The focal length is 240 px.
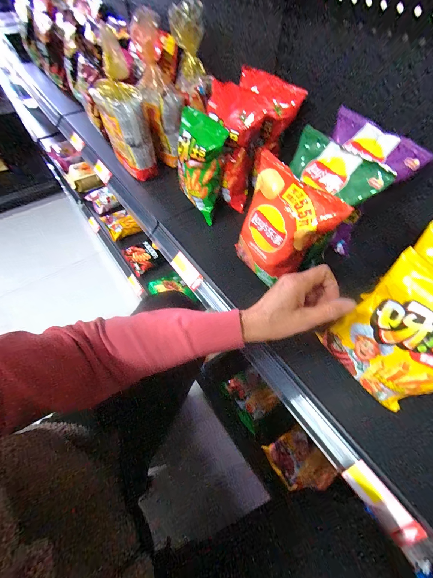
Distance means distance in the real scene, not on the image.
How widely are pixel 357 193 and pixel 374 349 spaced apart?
0.23 m

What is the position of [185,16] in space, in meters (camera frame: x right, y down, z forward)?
(-0.069, -0.615, 0.546)

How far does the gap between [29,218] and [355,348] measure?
4.670ft

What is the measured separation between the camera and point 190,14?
0.55 m

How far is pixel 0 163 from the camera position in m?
1.15

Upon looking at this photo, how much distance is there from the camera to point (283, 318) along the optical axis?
306 millimetres

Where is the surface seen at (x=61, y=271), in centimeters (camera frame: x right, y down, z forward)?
(-75.5, -8.7, 118.3)

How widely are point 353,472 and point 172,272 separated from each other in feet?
2.28

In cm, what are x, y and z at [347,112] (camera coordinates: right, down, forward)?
(22.9, -30.8, 42.3)

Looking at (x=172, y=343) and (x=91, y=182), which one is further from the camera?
(x=91, y=182)

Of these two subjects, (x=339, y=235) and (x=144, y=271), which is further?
(x=144, y=271)

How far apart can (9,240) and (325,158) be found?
4.533 ft

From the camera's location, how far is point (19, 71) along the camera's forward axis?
1.11 metres

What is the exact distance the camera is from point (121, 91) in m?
0.53

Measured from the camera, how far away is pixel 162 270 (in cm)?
86.1

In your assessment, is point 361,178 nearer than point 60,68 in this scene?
Yes

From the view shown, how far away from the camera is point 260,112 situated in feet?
1.46

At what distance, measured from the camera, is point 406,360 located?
297mm

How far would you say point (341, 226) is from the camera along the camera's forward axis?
476 millimetres

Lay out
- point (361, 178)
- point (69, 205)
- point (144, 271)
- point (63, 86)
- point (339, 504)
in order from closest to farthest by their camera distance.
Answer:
point (361, 178)
point (339, 504)
point (144, 271)
point (63, 86)
point (69, 205)

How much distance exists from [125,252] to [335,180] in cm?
72.2

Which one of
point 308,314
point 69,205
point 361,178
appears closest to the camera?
point 308,314

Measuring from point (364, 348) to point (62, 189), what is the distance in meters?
1.40
